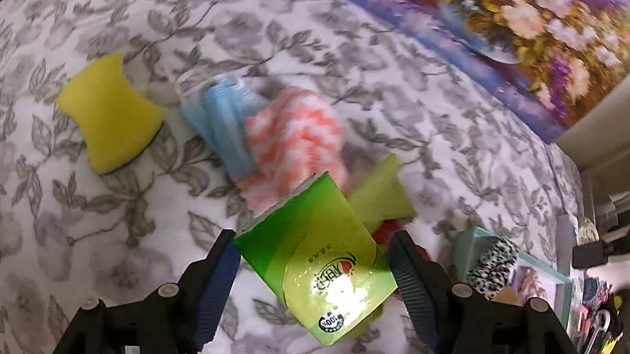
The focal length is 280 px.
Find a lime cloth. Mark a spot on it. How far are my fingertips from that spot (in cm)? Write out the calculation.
Where the fingertips would meet: at (311, 236), depth ~ 13.1 cm
Lime cloth: at (380, 191), depth ~ 21.3 cm
Ahead = object depth - fingertip depth = 21.3 - 13.1 = 8.2 cm
Right of the fingertips ~ 5.3 cm
Down from the fingertips ~ -1.2 cm
Distance = sqrt(ahead**2 + right**2 + down**2) = sqrt(8.2**2 + 5.3**2 + (-1.2)**2) = 9.8 cm
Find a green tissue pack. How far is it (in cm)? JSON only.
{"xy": [320, 260], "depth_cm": 10.5}
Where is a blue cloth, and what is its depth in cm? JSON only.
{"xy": [221, 122], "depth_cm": 21.8}
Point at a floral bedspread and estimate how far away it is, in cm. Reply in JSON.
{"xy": [82, 242], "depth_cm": 17.2}
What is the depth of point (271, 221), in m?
0.10
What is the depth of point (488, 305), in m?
0.06
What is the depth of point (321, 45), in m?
0.33
